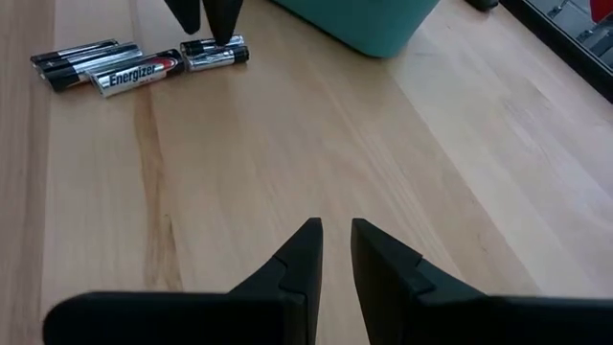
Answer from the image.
For the batteries @ (134, 65) and the surface at (61, 148), whose distance to the camera is larger?
The batteries @ (134, 65) is more distant.
The surface at (82, 146) or the surface at (515, 97), farther from camera?
The surface at (515, 97) is deeper.
does the surface at (411, 102) sit closer to the lens than the surface at (567, 125) does
Yep.
i need the depth for the surface at (592, 169)
Answer in cm. Round it.
Estimated at 27 cm.
Please give distance of the surface at (82, 146) from the batteries @ (134, 65). Answer in cm. Round it.
Close to 5 cm.
Quick one: depth of the surface at (89, 121) in cm? Round it.
Estimated at 16 cm.
what is distance between the surface at (411, 102) and the surface at (592, 169)
Answer in cm. Round it.
The distance is about 18 cm.
